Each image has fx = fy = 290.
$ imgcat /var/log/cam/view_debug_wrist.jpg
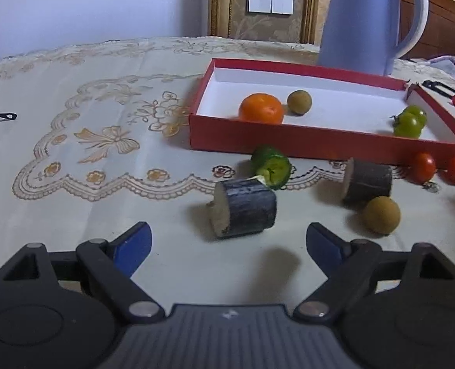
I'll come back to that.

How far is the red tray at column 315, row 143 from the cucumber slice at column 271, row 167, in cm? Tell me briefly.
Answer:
roughly 5.6 cm
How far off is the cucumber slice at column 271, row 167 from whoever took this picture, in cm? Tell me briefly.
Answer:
Somewhere near 21.2 cm.
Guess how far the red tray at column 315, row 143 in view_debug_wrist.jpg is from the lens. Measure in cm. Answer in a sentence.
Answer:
It's about 24.0 cm away.
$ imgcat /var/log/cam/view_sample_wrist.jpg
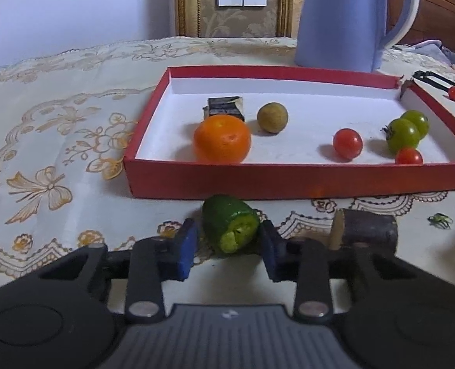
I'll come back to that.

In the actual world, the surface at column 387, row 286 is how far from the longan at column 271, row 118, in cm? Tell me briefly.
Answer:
20.2 cm
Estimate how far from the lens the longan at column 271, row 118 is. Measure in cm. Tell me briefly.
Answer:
Roughly 24.8 cm from the viewpoint.
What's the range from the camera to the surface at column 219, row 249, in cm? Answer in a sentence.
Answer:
Its depth is about 15.0 cm.
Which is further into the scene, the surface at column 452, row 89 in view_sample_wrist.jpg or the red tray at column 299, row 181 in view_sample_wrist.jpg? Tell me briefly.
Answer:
Looks like the surface at column 452, row 89 in view_sample_wrist.jpg.
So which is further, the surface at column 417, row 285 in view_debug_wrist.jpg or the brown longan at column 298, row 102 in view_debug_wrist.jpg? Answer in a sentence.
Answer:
That's the brown longan at column 298, row 102 in view_debug_wrist.jpg.
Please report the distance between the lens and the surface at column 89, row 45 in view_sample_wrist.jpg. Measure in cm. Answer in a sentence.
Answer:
I'd estimate 77.1 cm.
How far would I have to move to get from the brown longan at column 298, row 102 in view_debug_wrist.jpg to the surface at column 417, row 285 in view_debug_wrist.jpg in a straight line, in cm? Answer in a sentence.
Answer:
It's about 26.9 cm.
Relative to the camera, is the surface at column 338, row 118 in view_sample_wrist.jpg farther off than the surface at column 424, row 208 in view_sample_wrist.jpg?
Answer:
Yes.
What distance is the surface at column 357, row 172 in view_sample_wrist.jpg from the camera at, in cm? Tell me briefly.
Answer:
About 17.9 cm.
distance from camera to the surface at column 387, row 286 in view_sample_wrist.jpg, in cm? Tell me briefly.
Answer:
Estimated at 6.6 cm.
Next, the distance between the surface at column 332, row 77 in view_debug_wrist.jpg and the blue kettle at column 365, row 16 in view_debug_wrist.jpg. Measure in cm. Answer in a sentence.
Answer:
My estimate is 15.4 cm.
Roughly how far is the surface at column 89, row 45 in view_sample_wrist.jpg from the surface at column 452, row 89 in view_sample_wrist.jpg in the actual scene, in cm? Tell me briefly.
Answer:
97.4 cm
